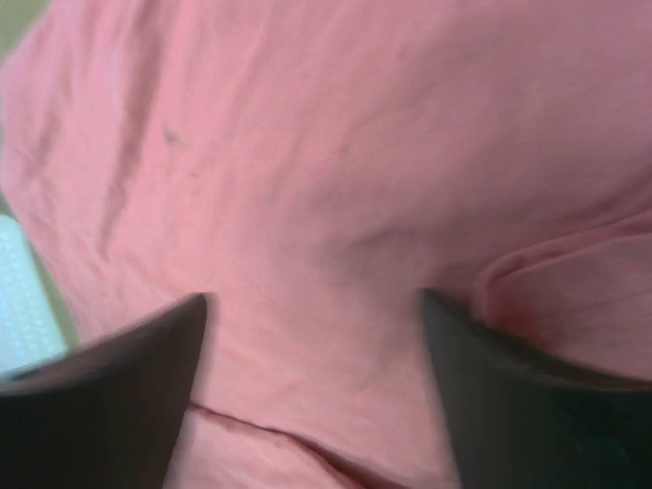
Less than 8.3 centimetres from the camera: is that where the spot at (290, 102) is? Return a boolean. False
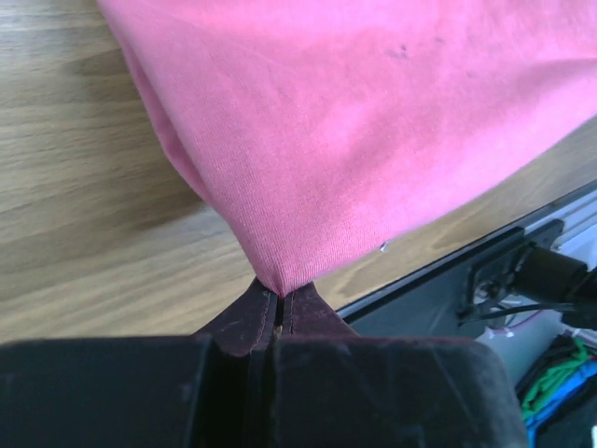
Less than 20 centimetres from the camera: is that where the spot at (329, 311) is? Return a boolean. True
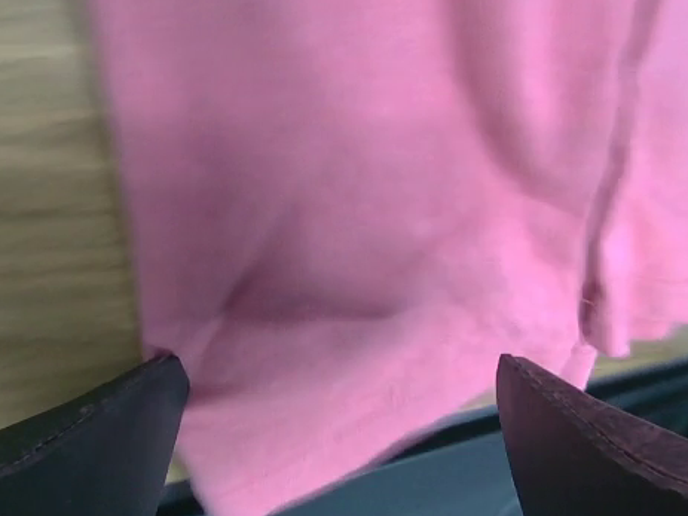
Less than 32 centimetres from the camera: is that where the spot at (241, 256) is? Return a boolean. True
